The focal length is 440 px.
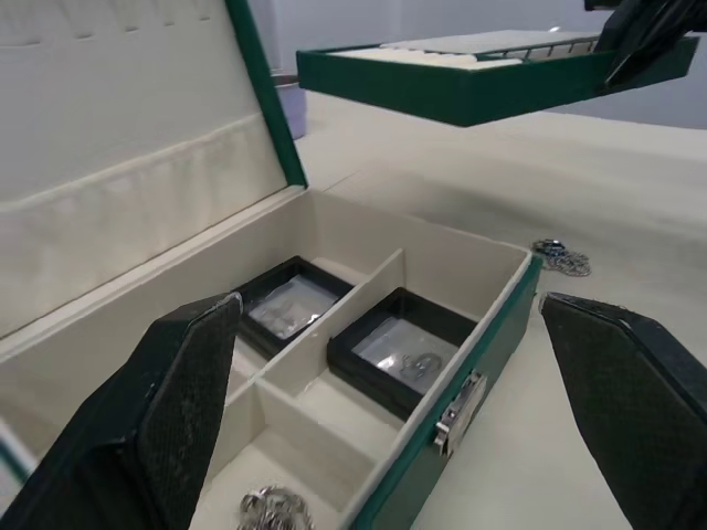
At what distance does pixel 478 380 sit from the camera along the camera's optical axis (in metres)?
0.18

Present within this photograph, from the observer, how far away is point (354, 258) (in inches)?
12.81

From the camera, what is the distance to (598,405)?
0.263ft

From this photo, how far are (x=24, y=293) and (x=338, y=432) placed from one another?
164 mm

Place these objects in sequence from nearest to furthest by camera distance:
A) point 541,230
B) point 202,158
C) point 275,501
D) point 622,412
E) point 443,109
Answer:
point 622,412 → point 275,501 → point 443,109 → point 202,158 → point 541,230

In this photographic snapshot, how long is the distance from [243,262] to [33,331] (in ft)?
0.39

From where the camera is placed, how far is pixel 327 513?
0.19m

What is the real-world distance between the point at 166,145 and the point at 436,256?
0.18 m

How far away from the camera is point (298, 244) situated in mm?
327

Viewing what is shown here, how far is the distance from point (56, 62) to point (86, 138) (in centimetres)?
3.8

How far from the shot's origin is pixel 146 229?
0.838 feet

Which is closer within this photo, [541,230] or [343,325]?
[343,325]

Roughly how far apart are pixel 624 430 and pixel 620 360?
12 mm

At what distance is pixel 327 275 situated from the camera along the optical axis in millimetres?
304

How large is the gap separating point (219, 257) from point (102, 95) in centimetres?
10.8

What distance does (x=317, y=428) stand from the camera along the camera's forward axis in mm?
190

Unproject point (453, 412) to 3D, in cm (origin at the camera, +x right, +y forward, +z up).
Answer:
(3.8, 16.7, -5.7)

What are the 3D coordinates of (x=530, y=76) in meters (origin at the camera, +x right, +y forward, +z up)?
(0.094, 0.232, 0.099)

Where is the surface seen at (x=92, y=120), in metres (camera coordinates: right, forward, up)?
(-0.139, 0.231, 0.075)

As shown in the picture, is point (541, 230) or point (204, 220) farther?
point (541, 230)

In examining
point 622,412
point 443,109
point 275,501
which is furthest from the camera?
point 443,109

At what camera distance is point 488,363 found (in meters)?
0.21

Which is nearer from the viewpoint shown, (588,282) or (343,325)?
(343,325)
